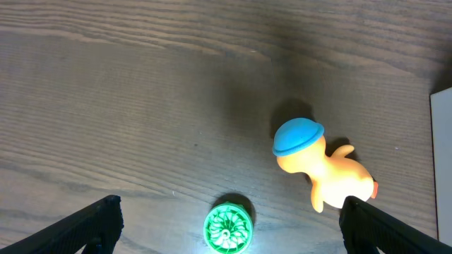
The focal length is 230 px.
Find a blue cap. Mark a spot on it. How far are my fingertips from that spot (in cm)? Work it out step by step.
Where the fingertips would meet: at (225, 208), depth ≈ 9.5 cm
Blue cap: at (299, 133), depth ≈ 21.3 cm
Forward = object depth - fingertip depth = 21.3 - 9.5 = 11.8 cm
Right of the fingertips ≈ 6.7 cm
Down from the fingertips ≈ -2.8 cm
Straight-line distance = sqrt(forward^2 + right^2 + down^2) = sqrt(11.8^2 + 6.7^2 + (-2.8)^2) = 13.9 cm
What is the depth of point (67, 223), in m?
0.068
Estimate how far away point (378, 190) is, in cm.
24.2
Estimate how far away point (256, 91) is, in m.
0.275
